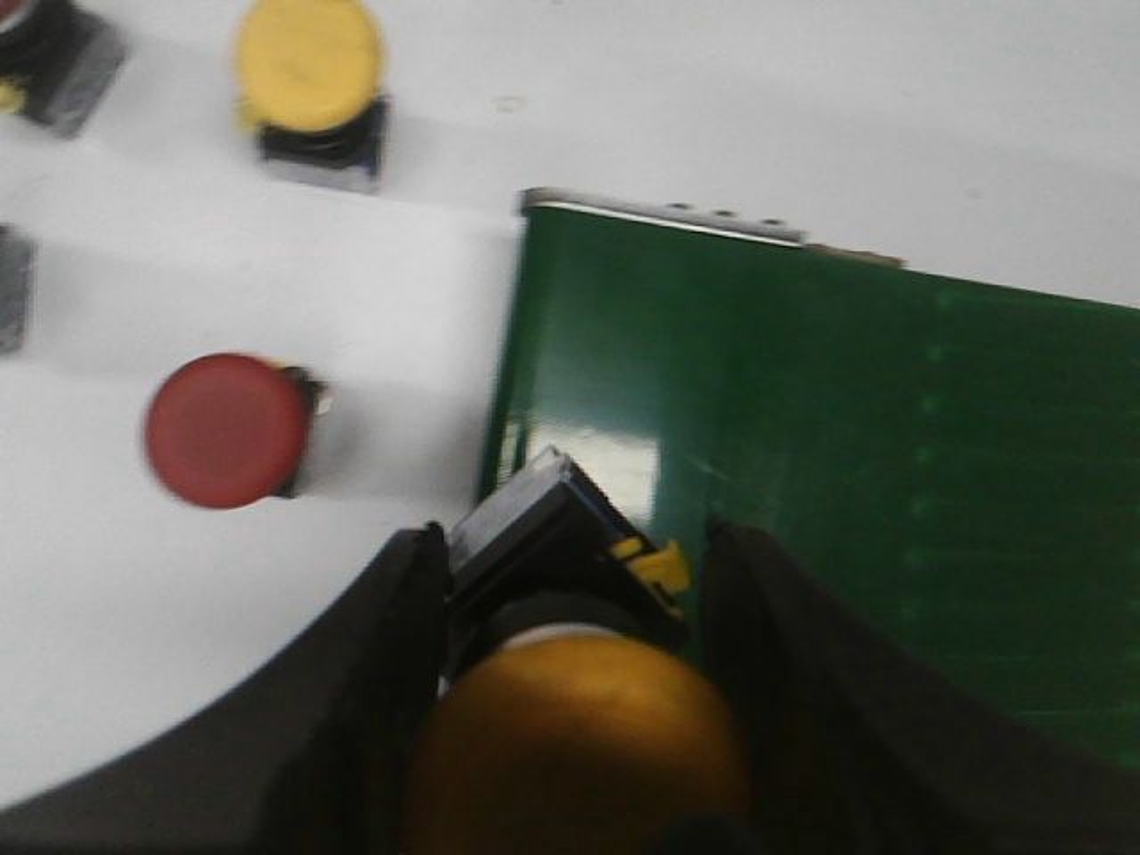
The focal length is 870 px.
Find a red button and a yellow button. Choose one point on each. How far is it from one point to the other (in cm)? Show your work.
Red button: pixel (227, 419), depth ≈ 21.8 cm
Yellow button: pixel (310, 54), depth ≈ 22.8 cm
Difference across the image ≈ 9.6 cm
Depth difference = 22.8 - 21.8 = 1.0 cm
Straight-line distance = sqrt(difference across the image^2 + depth difference^2) = sqrt(9.6^2 + 1.0^2) = 9.7 cm
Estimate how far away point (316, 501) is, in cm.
29.2
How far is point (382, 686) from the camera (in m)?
0.092
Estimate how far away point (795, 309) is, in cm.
25.2
